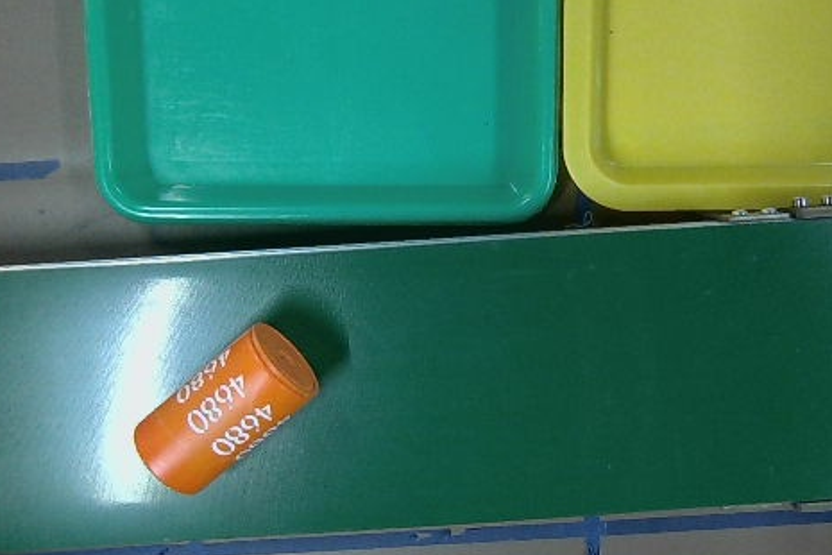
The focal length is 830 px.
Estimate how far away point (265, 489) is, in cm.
43.8
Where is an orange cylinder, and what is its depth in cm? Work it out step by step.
Location: (258, 382)
Edges: (152, 472), (295, 350)
Span in pixels = sqrt((295 - 152)**2 + (472 - 350)**2) = 188 px
Physical span ~ 9.1 cm
Distance from the camera = focal length * physical span / span in pixels = 830 * 9.1 / 188 = 40.2 cm
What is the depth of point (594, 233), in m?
0.42
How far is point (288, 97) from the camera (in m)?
0.47
